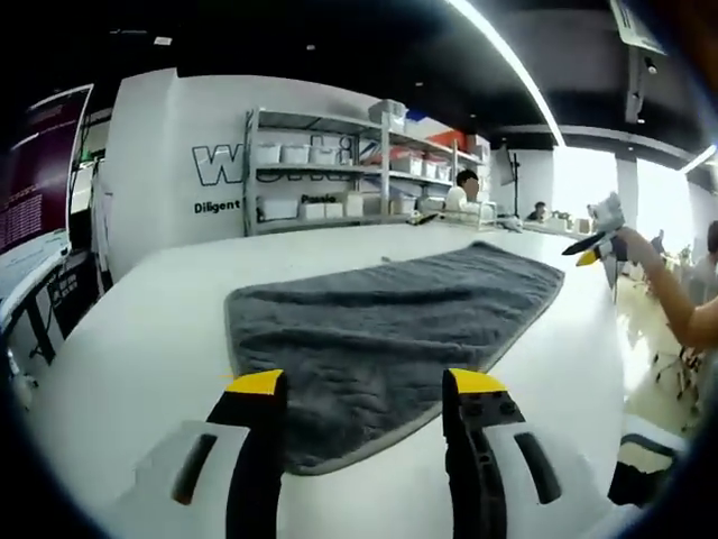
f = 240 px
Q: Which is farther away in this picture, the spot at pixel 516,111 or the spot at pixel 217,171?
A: the spot at pixel 516,111
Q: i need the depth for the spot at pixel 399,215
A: about 10.1 ft
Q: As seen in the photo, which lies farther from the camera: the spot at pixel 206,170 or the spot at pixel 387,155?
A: the spot at pixel 387,155
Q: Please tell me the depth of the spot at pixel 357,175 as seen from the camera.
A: about 10.1 ft
